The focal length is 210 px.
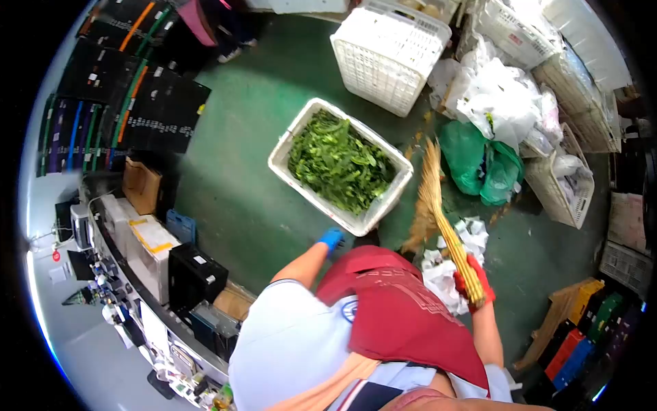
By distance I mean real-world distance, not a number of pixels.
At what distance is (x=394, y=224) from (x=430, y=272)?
381 mm

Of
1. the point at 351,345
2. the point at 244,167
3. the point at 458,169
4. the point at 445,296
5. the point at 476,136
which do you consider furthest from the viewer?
the point at 244,167

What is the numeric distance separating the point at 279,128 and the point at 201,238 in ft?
3.809

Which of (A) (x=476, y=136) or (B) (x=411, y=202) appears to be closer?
(A) (x=476, y=136)

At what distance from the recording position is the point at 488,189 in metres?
0.912

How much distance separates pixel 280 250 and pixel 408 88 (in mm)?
1275

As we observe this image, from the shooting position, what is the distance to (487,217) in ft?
3.708

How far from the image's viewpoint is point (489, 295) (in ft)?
1.187

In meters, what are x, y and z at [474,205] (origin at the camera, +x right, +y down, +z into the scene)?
(0.900, 0.005, 1.176)

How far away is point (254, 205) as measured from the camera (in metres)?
1.405

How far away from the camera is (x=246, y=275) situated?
1.556m

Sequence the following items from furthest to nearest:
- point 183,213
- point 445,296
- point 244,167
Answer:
1. point 183,213
2. point 244,167
3. point 445,296

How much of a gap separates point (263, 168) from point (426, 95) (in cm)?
118.8

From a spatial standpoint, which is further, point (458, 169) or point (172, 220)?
point (172, 220)

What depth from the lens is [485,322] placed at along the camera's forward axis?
12.93 inches

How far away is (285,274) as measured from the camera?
395 millimetres

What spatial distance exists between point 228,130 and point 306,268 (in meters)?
1.312

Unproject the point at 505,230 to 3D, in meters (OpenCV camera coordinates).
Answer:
(1.141, 0.172, 1.098)

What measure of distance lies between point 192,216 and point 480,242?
7.316 ft

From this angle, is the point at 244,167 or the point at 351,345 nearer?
the point at 351,345

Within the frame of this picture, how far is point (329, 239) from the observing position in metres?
0.582

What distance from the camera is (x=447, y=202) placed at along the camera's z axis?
3.898 feet

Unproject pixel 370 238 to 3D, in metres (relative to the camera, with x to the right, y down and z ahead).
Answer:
(0.201, 0.209, 1.309)
